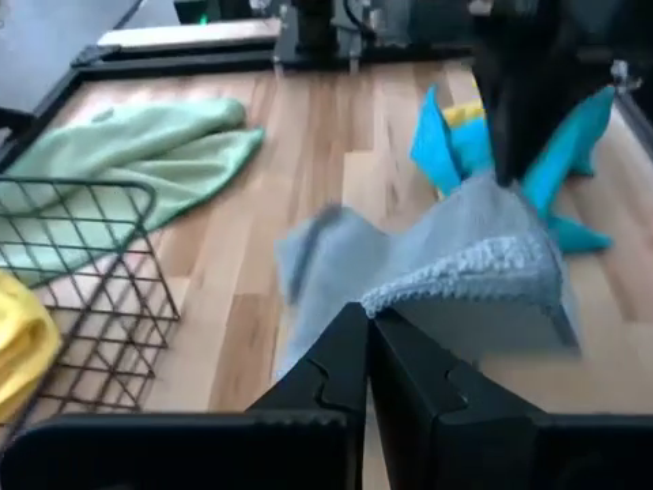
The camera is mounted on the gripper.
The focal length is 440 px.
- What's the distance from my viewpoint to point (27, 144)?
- 57 centimetres
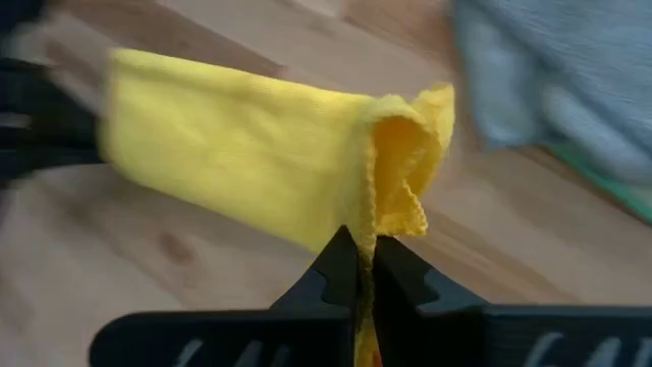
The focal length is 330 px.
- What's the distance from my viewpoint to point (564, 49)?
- 17 centimetres
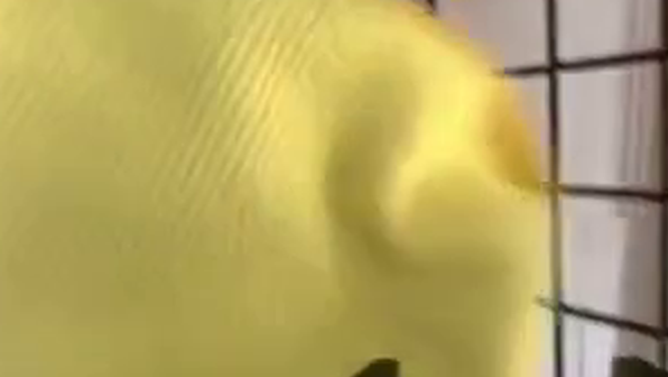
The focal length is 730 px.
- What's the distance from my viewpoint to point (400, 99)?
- 12 centimetres
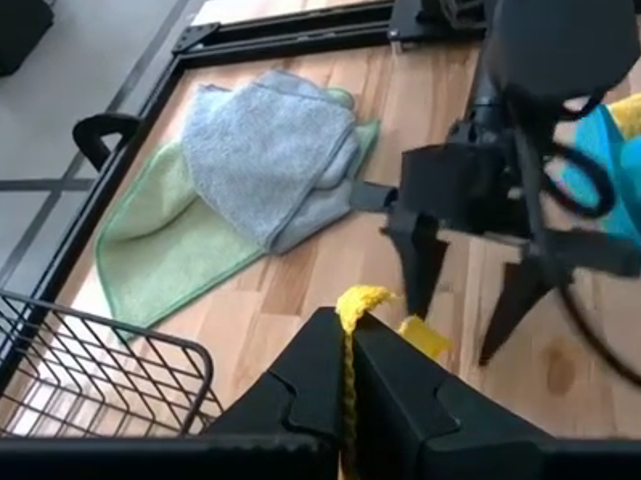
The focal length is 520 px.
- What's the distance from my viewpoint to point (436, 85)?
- 58 centimetres
